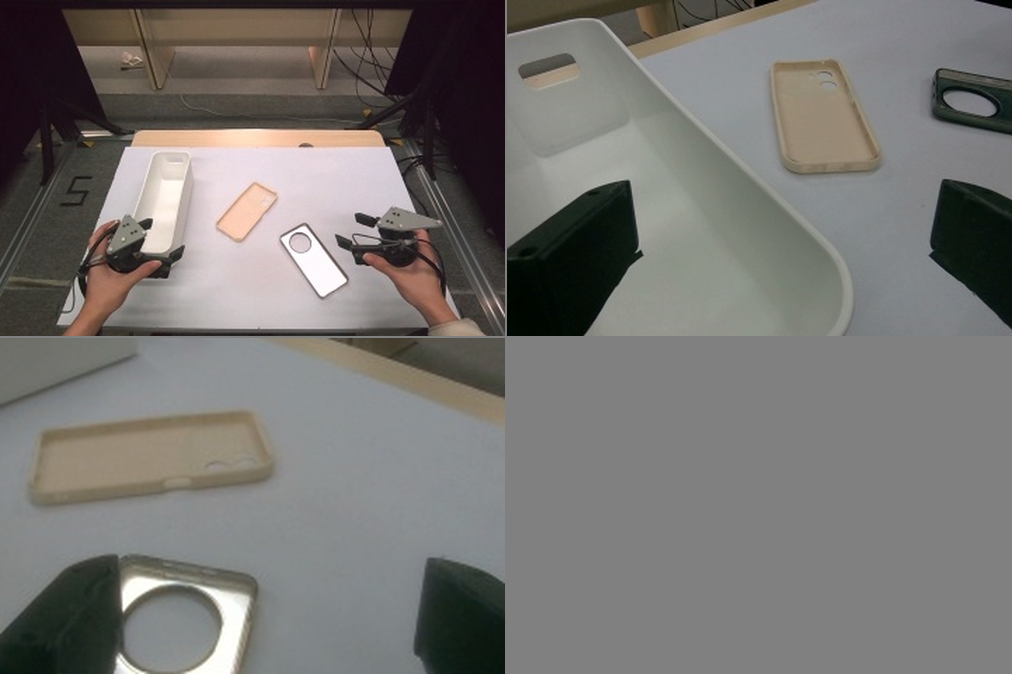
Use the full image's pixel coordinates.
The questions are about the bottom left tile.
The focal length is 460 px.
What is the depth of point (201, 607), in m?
0.241
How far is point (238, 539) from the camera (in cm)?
27.6
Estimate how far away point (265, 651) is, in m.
0.223
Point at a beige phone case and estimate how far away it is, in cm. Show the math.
Location: (148, 459)
Endpoints: (31, 469), (268, 442)
Size in the image = √((268 − 31)² + (469 − 442)²) = 239 px
Actual size ≈ 16.9 cm
Depth = focal length × actual size ÷ size in the image = 460 × 16.9 ÷ 239 = 32.5 cm
